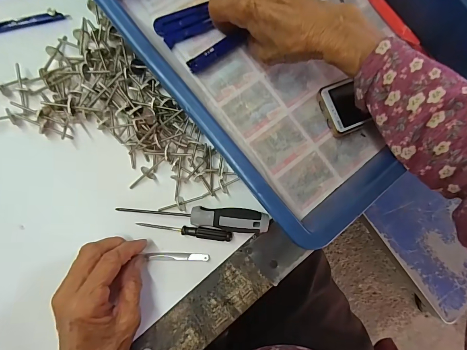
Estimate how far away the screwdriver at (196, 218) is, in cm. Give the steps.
Edges: (115, 209), (269, 222)
True size across the line of sight: about 15.3 cm
Size in the image = sqrt((269 - 115)^2 + (222 - 209)^2) = 155 px
Focal length: about 300 px
Distance = focal length * true size / size in the image = 300 * 15.3 / 155 = 29.6 cm
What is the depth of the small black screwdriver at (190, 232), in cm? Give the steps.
Edges: (136, 223), (232, 237)
True size across the line of sight: about 9.8 cm
Size in the image = sqrt((232 - 136)^2 + (237 - 223)^2) = 97 px
Distance = focal length * true size / size in the image = 300 * 9.8 / 97 = 30.3 cm
